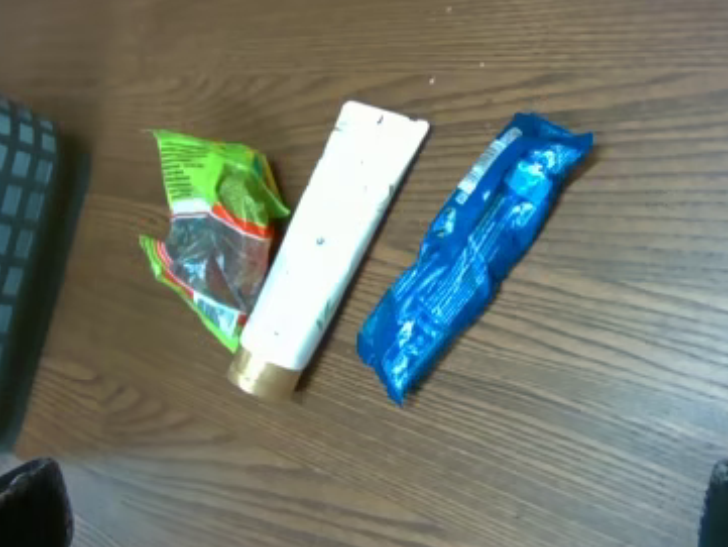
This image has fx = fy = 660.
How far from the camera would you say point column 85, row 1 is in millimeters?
The camera is 747 mm from point column 85, row 1.
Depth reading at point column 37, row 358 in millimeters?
Somewhere near 665 mm.
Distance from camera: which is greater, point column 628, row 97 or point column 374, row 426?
Point column 374, row 426 is further.
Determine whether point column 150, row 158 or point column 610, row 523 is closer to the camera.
Point column 610, row 523 sits closer.
